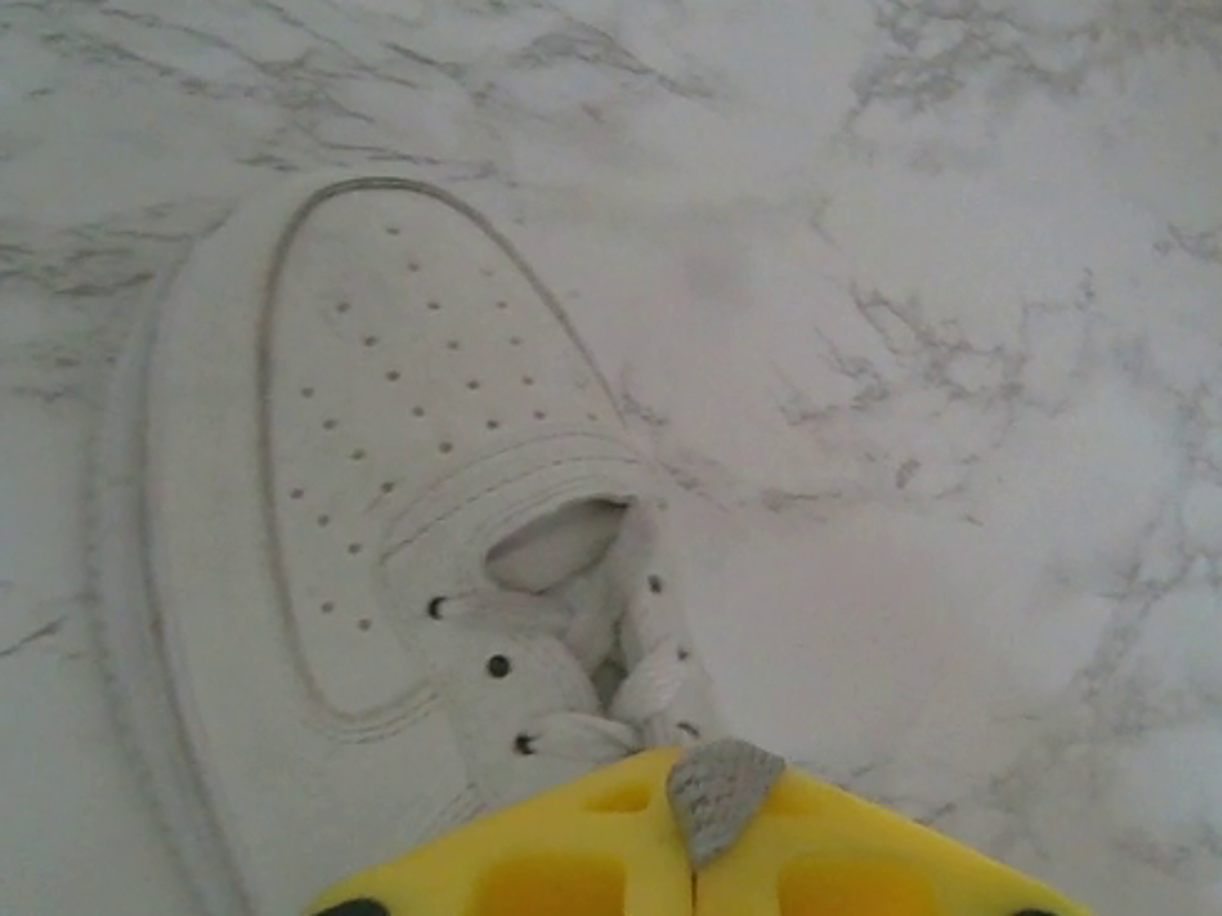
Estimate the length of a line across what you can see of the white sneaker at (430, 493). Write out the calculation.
Real size ≈ 10.1 cm
Endpoints: (107, 649), (614, 405)
Size in pixels = √((614 − 107)² + (649 − 405)²) = 563 px
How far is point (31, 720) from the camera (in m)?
0.17
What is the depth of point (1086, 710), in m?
0.35
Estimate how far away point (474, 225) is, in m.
0.19
